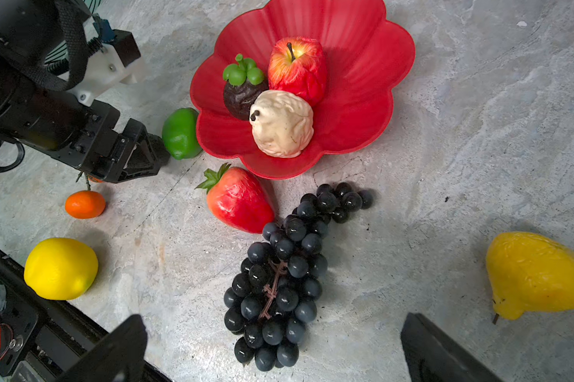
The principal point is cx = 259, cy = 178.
Question: What would the camera-frame (x right, y down, z forward) coordinates of the yellow pear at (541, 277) be, in cm, if you shifted the origin to the gripper's fingertips?
Answer: (17.2, 0.8, 7.2)

